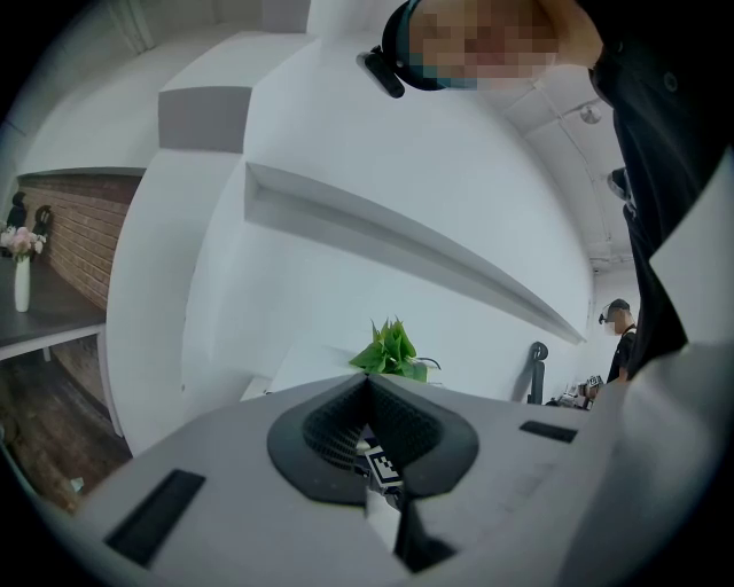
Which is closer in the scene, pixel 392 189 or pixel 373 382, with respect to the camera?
pixel 373 382

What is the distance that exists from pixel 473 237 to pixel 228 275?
979 millimetres

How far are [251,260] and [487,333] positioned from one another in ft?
4.12

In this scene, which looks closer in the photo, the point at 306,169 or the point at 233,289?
the point at 306,169

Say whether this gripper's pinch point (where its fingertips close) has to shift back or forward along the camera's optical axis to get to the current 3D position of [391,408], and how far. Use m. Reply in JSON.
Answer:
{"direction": "back", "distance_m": 0.029}

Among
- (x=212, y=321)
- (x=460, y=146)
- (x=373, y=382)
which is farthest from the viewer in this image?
(x=460, y=146)

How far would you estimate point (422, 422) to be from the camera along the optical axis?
62 mm

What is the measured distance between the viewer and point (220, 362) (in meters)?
0.52

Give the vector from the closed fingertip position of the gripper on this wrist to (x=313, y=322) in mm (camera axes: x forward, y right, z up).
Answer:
(520, -210, -69)

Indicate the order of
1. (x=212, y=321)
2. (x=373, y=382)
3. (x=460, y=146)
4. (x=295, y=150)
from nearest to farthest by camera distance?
(x=373, y=382) < (x=295, y=150) < (x=212, y=321) < (x=460, y=146)

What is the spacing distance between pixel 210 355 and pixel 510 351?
172.3cm

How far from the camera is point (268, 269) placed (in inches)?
22.95

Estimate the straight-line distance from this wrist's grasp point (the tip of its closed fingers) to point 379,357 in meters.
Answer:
0.23

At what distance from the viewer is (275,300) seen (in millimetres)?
591

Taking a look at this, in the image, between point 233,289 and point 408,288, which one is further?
point 408,288

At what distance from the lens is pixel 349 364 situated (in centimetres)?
35.9

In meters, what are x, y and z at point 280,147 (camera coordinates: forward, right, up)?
(0.429, -0.280, 0.464)

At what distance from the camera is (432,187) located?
23.29 inches

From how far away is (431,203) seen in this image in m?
0.59

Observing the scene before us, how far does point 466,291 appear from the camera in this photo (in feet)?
2.77

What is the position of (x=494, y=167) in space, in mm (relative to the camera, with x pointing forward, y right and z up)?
(735, 732, 705)

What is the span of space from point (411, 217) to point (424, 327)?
0.49 metres

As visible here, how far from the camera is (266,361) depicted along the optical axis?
22.74 inches

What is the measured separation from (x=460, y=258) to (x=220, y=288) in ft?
3.30

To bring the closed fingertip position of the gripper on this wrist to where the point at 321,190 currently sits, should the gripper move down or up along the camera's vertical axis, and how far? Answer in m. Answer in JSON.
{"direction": "up", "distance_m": 0.391}

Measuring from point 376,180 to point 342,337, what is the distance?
58.8cm

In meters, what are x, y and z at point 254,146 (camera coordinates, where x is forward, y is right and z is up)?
(0.395, -0.360, 0.461)
